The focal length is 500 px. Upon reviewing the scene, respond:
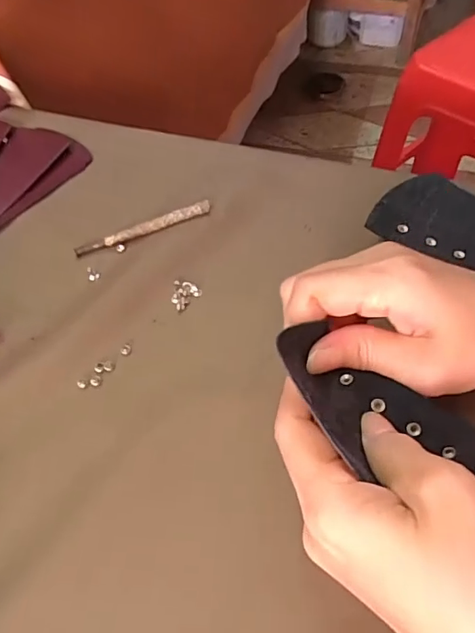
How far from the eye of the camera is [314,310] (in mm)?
218

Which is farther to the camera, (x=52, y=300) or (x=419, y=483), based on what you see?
(x=52, y=300)

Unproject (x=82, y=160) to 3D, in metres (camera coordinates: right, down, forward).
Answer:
(-0.122, -0.123, 0.393)

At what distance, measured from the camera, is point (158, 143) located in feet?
1.290

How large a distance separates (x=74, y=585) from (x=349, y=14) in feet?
6.357

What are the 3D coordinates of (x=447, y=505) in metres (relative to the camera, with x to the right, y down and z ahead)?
(0.067, 0.060, 0.159)

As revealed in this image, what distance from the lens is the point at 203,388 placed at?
0.273 m

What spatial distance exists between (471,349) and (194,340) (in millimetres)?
148

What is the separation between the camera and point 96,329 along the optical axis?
298mm

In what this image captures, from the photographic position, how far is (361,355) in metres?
0.222

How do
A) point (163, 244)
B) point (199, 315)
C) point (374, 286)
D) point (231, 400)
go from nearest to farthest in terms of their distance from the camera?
point (374, 286), point (231, 400), point (199, 315), point (163, 244)

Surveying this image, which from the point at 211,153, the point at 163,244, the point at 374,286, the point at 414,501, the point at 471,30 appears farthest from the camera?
the point at 471,30

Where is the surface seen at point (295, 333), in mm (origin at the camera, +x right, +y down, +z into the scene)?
(25, 7, 219)

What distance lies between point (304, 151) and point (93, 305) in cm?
132.0

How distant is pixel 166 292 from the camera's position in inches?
12.19

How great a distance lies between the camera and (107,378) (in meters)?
0.278

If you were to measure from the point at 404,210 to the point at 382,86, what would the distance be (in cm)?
149.0

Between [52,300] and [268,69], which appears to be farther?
[268,69]

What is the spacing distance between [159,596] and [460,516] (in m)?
0.130

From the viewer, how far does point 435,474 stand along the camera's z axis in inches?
6.55

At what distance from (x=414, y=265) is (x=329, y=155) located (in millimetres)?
1390

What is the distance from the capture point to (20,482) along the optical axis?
9.38 inches

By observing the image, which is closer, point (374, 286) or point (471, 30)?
point (374, 286)
